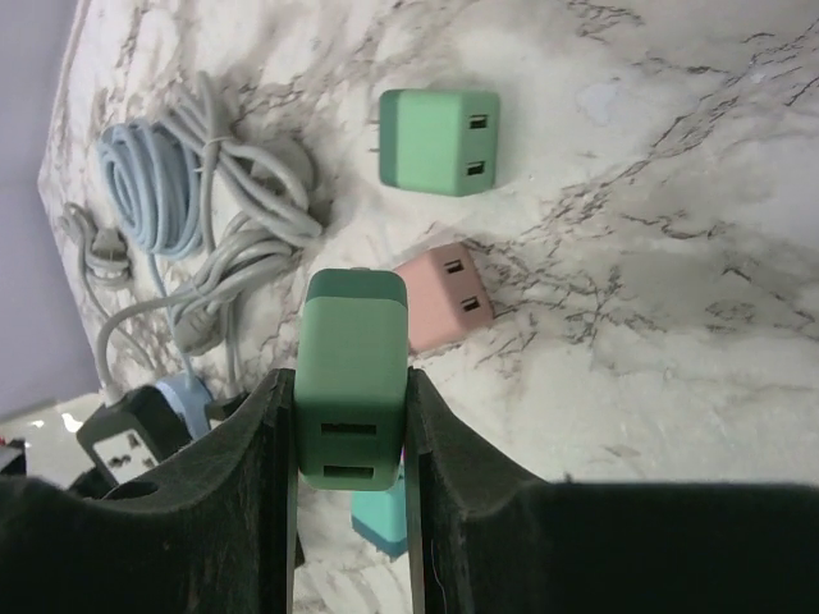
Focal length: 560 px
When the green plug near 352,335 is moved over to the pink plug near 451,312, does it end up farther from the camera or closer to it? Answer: farther
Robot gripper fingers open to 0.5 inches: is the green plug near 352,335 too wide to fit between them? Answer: yep
